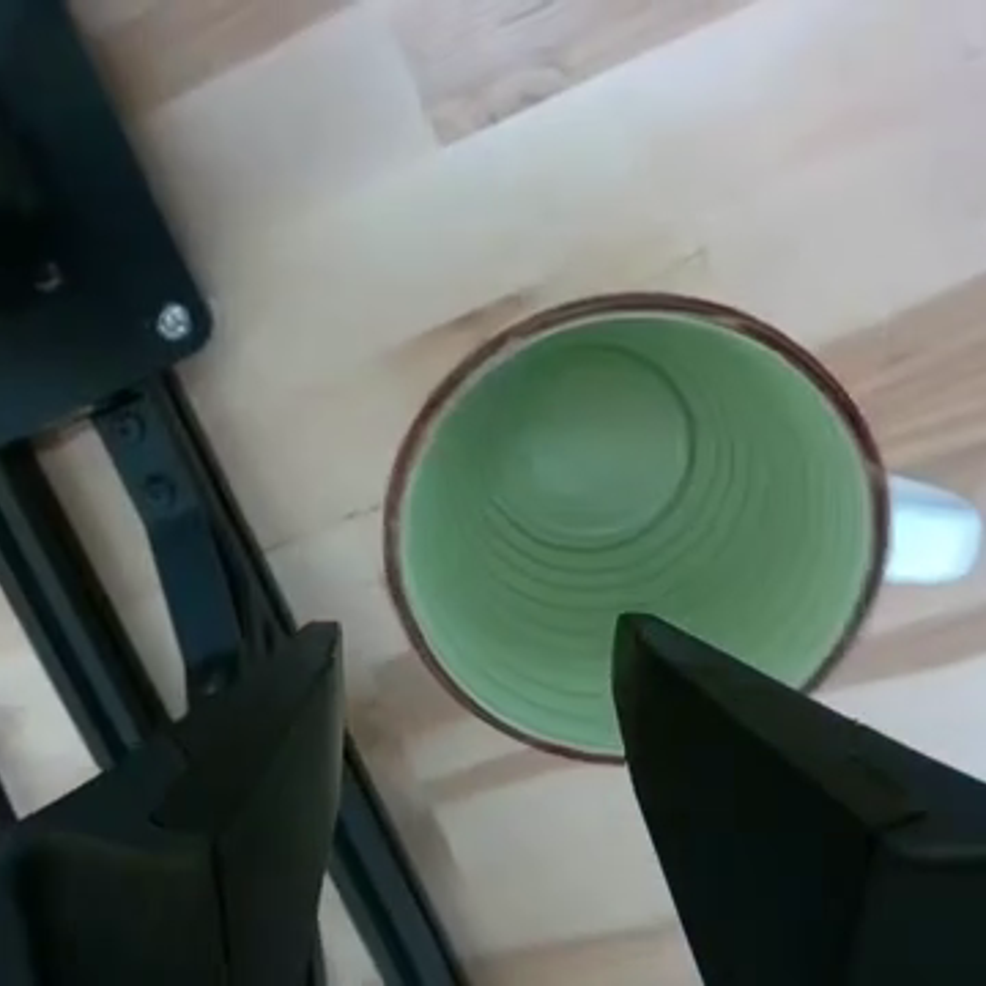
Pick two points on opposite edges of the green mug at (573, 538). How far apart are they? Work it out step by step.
Real size ≈ 9.0 cm
Edge pixels: (396, 605), (866, 429)
Apparent size = √((866 − 396)² + (605 − 429)²) = 502 px
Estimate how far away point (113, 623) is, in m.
0.292
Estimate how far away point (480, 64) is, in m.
0.241
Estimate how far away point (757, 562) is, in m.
0.202
